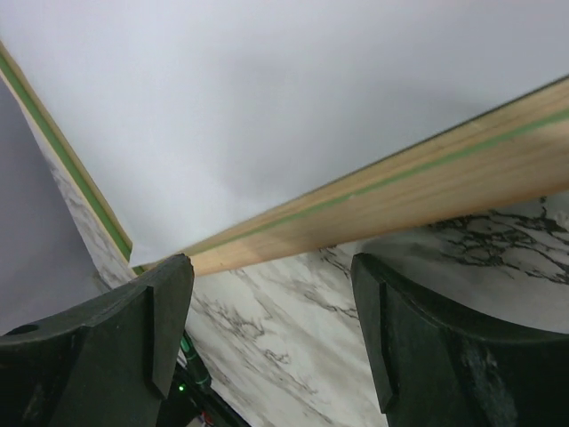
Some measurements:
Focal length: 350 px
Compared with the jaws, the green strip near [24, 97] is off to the left.
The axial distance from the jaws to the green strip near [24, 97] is 250 mm.
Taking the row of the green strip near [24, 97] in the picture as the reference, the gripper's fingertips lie below it.
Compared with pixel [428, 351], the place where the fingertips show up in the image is higher.
